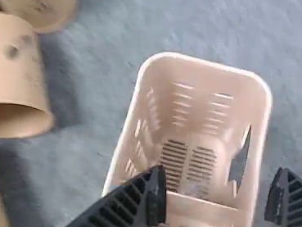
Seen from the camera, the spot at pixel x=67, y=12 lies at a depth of 15.6 inches.
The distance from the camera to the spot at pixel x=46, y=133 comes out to 14.3 inches.
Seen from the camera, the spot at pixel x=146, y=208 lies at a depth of 4.7 inches.
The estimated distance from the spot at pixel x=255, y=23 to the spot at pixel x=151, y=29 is 4.9 inches.
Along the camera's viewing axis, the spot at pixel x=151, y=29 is 16.2 inches out.
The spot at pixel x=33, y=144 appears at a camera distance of 14.0 inches.
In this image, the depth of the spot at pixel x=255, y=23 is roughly 16.9 inches.
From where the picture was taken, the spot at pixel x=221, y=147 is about 13.5 inches away.
